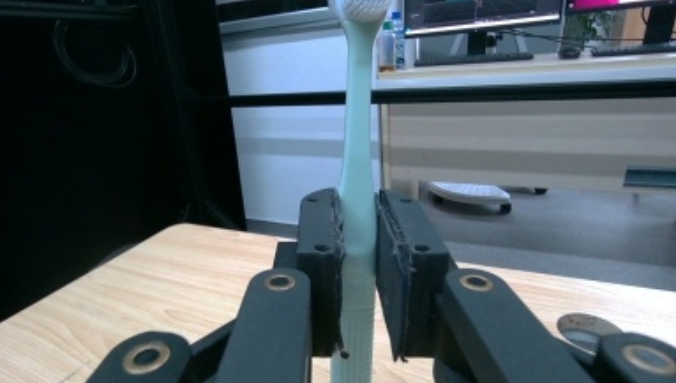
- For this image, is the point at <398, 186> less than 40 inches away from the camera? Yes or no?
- no
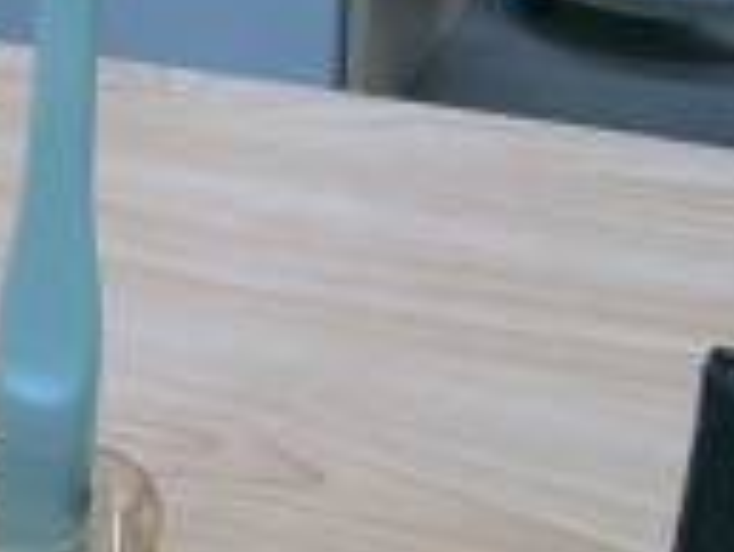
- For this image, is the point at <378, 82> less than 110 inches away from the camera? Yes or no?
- yes
